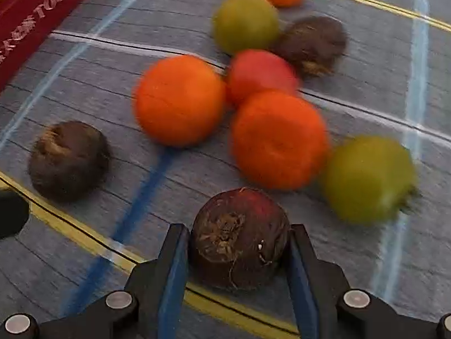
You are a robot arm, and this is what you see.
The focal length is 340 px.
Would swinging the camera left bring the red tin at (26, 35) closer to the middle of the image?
Yes.
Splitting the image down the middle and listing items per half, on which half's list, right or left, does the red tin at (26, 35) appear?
Left.
